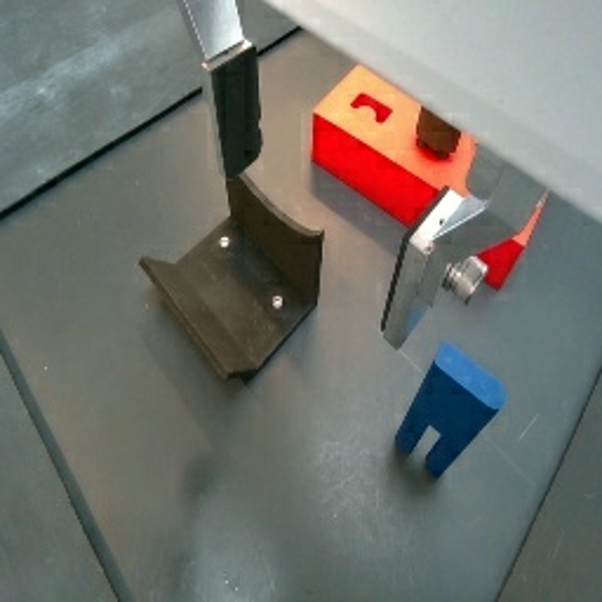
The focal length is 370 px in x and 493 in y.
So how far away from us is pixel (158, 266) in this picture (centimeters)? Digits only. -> 32.7
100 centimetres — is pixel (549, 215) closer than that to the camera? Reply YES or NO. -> YES
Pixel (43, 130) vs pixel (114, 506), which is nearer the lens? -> pixel (114, 506)
